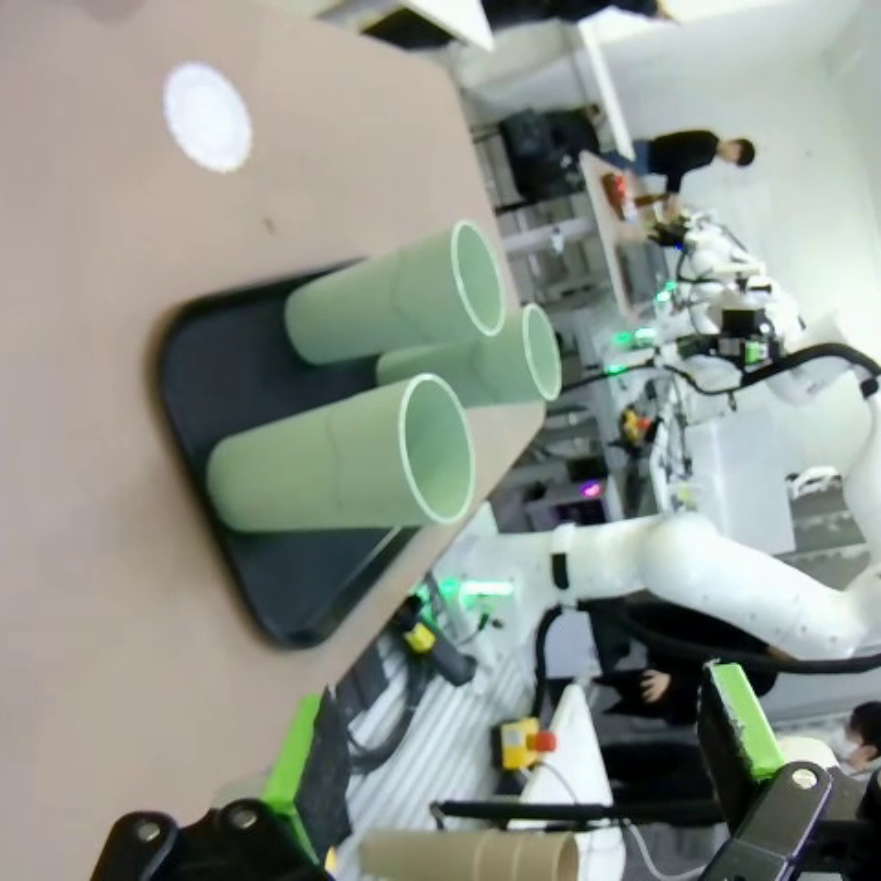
the cups @ 345,468 width: 7.5 cm
physical length of the cups @ 345,468: 17.4 cm
the cups @ 345,468 → the coaster @ 206,118 length: 31.9 cm
